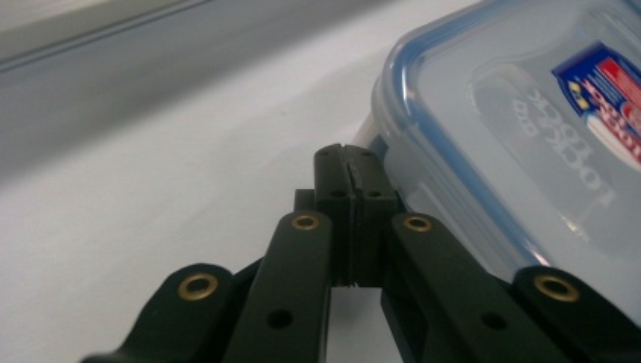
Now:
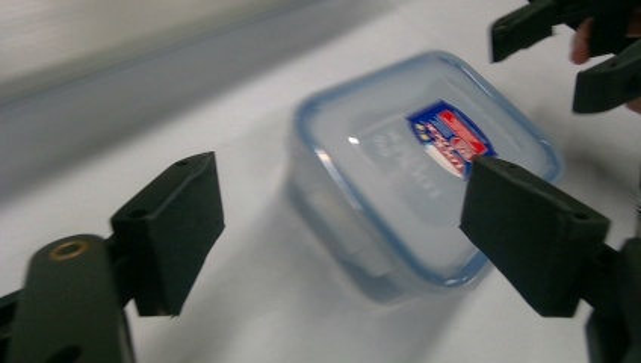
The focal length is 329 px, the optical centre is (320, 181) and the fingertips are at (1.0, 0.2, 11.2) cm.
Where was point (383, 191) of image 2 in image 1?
[528, 191]
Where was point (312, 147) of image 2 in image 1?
[415, 114]
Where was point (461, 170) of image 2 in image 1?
[638, 158]
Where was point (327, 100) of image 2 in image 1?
[437, 41]
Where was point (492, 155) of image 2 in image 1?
out of view
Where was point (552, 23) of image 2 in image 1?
out of view
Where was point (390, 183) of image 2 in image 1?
[539, 179]
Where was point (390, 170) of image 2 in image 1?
[538, 157]
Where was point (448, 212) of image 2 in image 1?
[629, 231]
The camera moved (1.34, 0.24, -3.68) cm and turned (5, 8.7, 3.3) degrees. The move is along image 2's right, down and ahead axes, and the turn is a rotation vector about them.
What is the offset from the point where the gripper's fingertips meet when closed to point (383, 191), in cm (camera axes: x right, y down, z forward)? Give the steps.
Same point in image 1: (528, 191)
Lens distortion: small
Corrected for the turn = (528, 191) rotated by (-5, -8.7, -3.3) degrees = (466, 208)
Disparity in x = 466 − 383 = 83 px
Pixels from centre = 466 − 320 = 146 px
Depth = (focal length × move right − pixels from centre × move ahead) / disparity = (329 × 1.34 − 146 × (-3.68)) / 83 = (440.86 − (-537.28)) / 83 = 978.14 / 83 = 11.8 cm
Right of the camera = (x − centre x) × depth / focal length = (383 − 320) × 11.8 / 329 = 2.3 cm
Down from the camera = (y − centre y) × depth / focal length = (191 − 181) × 11.8 / 329 = 0.4 cm
From the fingertips = (right, down, depth) − fingertips = (2.3, 0.4, 11.8) − (1.0, 0.2, 11.2) = (1.3, 0.2, 0.6) cm
Between the fingers? maybe
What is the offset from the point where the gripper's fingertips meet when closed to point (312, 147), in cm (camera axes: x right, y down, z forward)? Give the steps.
Same point in image 1: (415, 114)
Lens distortion: small
Corrected for the turn = (415, 114) rotated by (-5, -8.7, -3.3) degrees = (359, 141)
Disparity in x = 359 − 312 = 47 px
Pixels from centre = 359 − 320 = 39 px
Depth = (focal length × move right − pixels from centre × move ahead) / disparity = (329 × 1.34 − 39 × (-3.68)) / 47 = (440.86 − (-143.52)) / 47 = 584.38 / 47 = 12.4 cm
Right of the camera = (x − centre x) × depth / focal length = (312 − 320) × 12.4 / 329 = -0.3 cm
Down from the camera = (y − centre y) × depth / focal length = (147 − 181) × 12.4 / 329 = -1.3 cm
From the fingertips = (right, down, depth) − fingertips = (-0.3, -1.3, 12.4) − (1.0, 0.2, 11.2) = (-1.3, -1.5, 1.2) cm
Between the fingers? no
